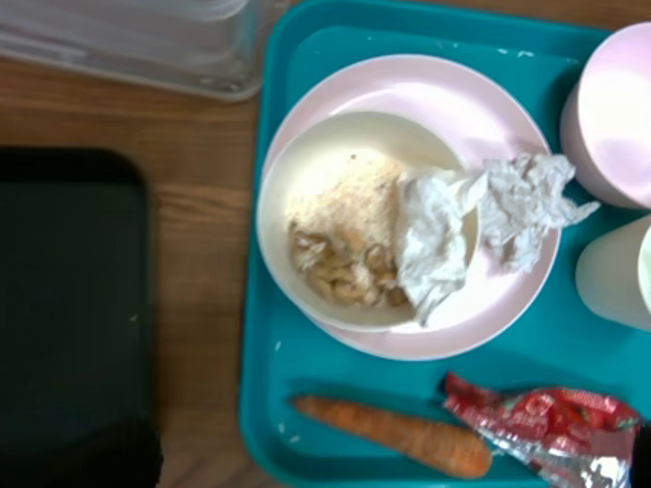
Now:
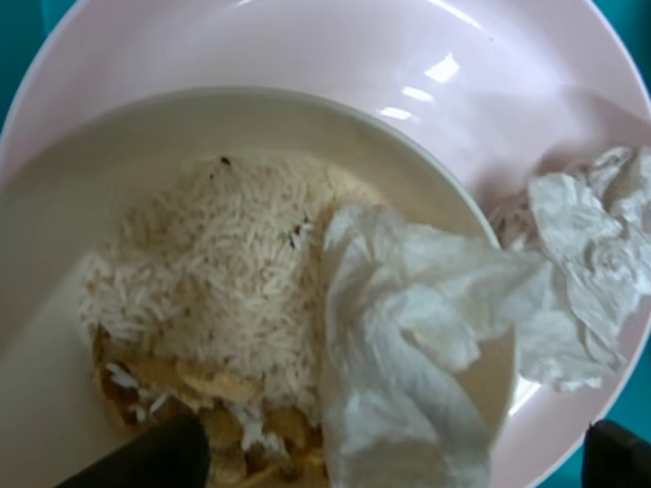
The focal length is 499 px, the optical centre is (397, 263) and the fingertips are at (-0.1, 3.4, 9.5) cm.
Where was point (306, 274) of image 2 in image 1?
[388, 200]
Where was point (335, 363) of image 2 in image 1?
[404, 210]
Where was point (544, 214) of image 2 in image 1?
[491, 173]
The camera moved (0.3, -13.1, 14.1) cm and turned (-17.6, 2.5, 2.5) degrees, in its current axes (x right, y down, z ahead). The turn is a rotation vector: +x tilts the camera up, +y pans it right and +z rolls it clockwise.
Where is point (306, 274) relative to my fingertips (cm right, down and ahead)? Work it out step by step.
Match in image 1: (388, 200)
Lens distortion: small
Without the rotation = (388, 200) rotated by (17.6, -2.5, -2.5) degrees = (358, 33)
Shift in y = 33 − 274 = -241 px
Pixels from centre = 33 − 263 = -230 px
Depth = (focal length × move down − pixels from centre × move ahead) ÷ shift = (499 × (-13.1) − (-230) × 14.1) ÷ (-241) = (-6536.9 − (-3243)) ÷ (-241) = -3293.9 ÷ (-241) = 13.7 cm
Right of the camera = (x − centre x) × depth ÷ focal length = (306 − 397) × 13.7 ÷ 499 = -2.5 cm
Down from the camera = (y − centre y) × depth ÷ focal length = (274 − 263) × 13.7 ÷ 499 = 0.3 cm
From the fingertips = (right, down, depth) − fingertips = (-2.5, 0.3, 13.7) − (-0.1, 3.4, 9.5) = (-2.4, -3.1, 4.2) cm
Is that point where the fingertips would close? no
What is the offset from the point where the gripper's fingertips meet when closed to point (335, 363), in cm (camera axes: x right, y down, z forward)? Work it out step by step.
Match in image 1: (404, 210)
Lens distortion: small
Without the rotation = (404, 210) rotated by (17.6, -2.5, -2.5) degrees = (376, 45)
Shift in y = 45 − 363 = -318 px
Pixels from centre = 45 − 263 = -218 px
Depth = (focal length × move down − pixels from centre × move ahead) ÷ shift = (499 × (-13.1) − (-218) × 14.1) ÷ (-318) = (-6536.9 − (-3073.8)) ÷ (-318) = -3463.1 ÷ (-318) = 10.9 cm
Right of the camera = (x − centre x) × depth ÷ focal length = (335 − 397) × 10.9 ÷ 499 = -1.4 cm
Down from the camera = (y − centre y) × depth ÷ focal length = (363 − 263) × 10.9 ÷ 499 = 2.2 cm
From the fingertips = (right, down, depth) − fingertips = (-1.4, 2.2, 10.9) − (-0.1, 3.4, 9.5) = (-1.3, -1.2, 1.4) cm
Is that point where the fingertips would close? no
